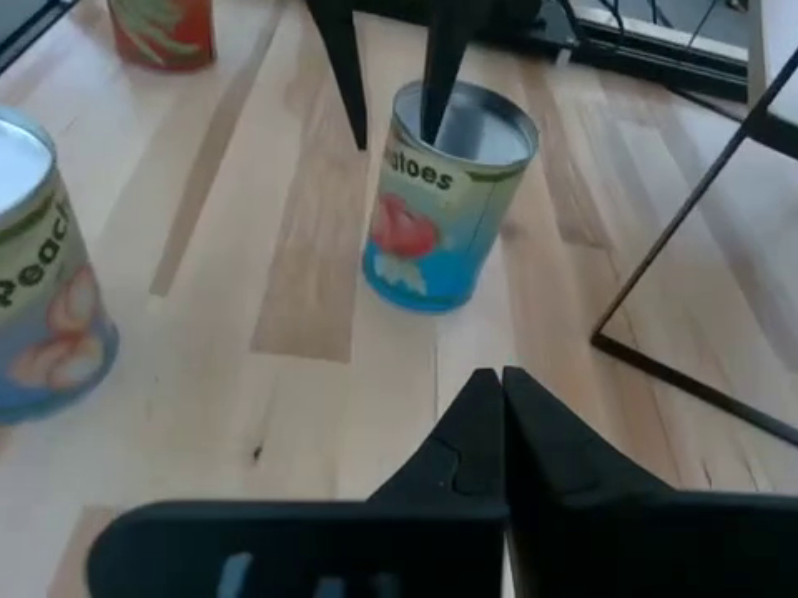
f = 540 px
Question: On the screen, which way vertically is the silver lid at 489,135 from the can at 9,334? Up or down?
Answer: up

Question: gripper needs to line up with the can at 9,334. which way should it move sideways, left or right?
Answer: left

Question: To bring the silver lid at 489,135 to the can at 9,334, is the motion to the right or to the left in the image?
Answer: left

